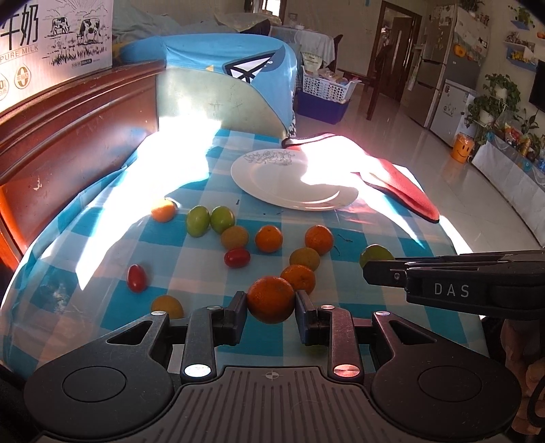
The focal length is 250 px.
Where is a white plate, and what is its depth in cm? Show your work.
Pixel: (293, 179)
Endpoints: (231, 167), (357, 192)
Size in the image = sqrt((357 - 231)^2 + (192 - 167)^2) = 128 px
True size: about 20.2 cm
Distance = focal length * true size / size in the image = 250 * 20.2 / 128 = 39.5 cm
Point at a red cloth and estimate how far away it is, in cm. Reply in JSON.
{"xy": [405, 191], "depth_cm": 39.5}
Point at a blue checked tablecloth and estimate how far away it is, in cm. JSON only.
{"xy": [191, 259], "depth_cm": 26.1}
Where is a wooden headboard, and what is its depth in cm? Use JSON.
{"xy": [68, 136], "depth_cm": 24.0}
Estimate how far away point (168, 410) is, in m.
0.04
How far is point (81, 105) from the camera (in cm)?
24.2
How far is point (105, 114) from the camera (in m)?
0.31
